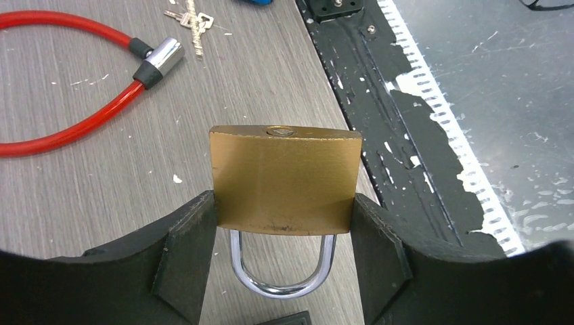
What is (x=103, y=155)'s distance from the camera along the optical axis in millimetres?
290

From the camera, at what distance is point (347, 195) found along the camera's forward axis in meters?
0.13

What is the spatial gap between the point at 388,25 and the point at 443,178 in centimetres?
20.8

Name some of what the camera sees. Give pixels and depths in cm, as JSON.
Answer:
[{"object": "brass padlock", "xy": [284, 180], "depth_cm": 12.8}]

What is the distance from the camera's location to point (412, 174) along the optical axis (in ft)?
1.05

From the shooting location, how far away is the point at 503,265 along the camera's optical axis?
4.4 centimetres

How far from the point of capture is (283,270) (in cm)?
27.6

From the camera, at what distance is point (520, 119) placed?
354mm

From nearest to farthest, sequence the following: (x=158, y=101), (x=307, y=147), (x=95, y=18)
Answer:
(x=307, y=147) → (x=158, y=101) → (x=95, y=18)

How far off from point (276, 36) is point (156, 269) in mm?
334

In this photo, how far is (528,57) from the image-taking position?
386mm

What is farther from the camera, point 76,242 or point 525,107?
point 525,107

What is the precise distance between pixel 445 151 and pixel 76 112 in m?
0.40

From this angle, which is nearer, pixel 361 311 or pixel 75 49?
pixel 361 311

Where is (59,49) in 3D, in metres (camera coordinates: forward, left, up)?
(0.320, 0.251, 0.125)

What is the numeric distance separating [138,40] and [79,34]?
7.6 cm

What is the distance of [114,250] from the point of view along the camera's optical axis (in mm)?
76

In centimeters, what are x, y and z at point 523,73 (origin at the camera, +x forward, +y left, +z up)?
(37.7, -30.8, 11.7)
